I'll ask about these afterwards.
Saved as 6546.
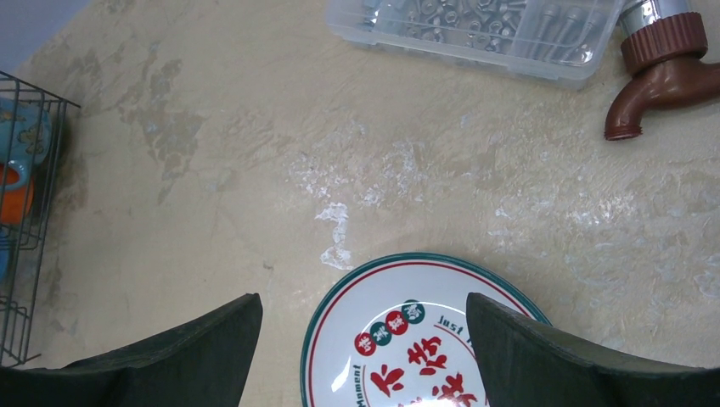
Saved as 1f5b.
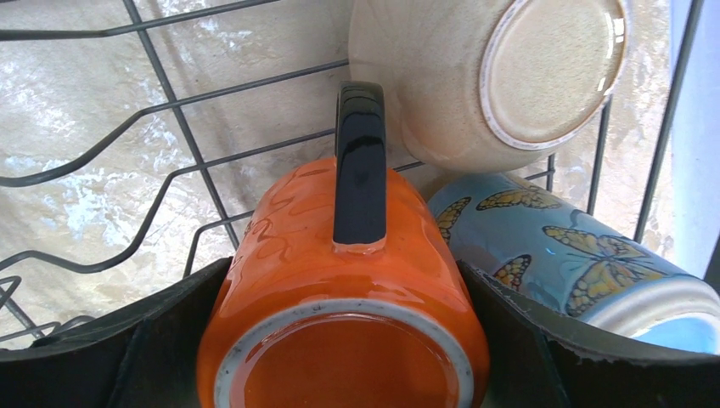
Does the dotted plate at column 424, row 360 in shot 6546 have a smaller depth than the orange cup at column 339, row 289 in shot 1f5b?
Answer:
no
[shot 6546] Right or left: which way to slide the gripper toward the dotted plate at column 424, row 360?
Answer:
right
